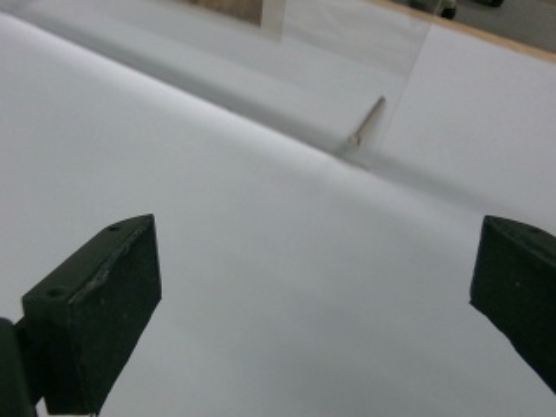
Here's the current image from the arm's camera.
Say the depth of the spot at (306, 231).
about 7.6 inches
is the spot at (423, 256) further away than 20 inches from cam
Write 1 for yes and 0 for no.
0
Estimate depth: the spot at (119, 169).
about 8.2 inches
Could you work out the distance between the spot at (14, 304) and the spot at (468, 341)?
about 7.7 inches
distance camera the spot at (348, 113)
about 9.9 inches
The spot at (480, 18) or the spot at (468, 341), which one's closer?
the spot at (468, 341)
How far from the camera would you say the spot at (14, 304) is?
about 6.3 inches
